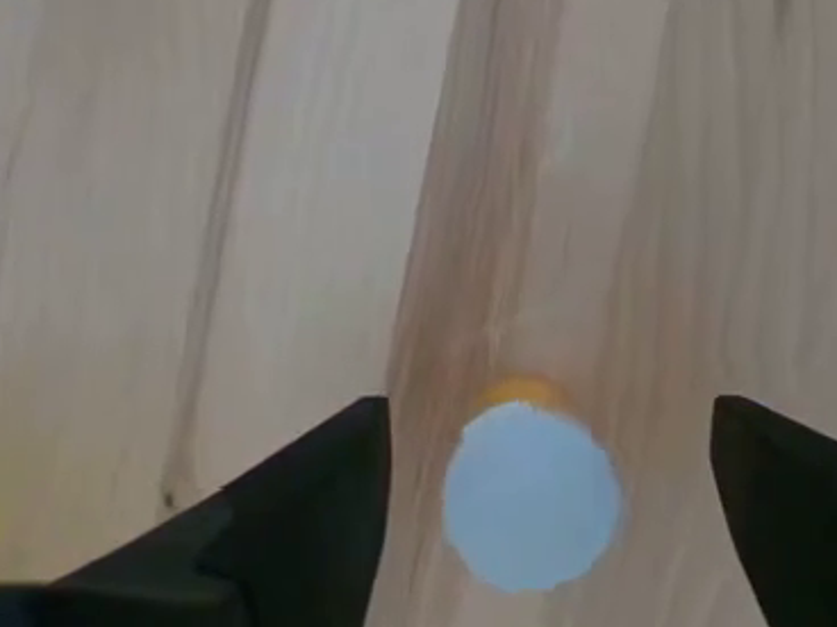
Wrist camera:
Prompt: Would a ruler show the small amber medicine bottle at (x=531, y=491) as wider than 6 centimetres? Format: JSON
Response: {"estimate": false}

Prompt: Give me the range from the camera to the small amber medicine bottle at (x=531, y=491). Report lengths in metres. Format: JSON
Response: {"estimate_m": 0.108}

